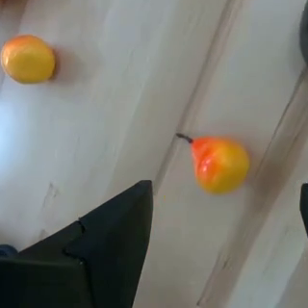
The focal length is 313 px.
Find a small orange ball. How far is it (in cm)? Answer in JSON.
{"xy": [28, 59], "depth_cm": 20.1}
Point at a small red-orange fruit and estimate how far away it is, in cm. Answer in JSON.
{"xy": [219, 165], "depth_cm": 16.6}
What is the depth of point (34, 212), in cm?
23.1
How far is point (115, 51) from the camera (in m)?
0.205
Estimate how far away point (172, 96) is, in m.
0.196
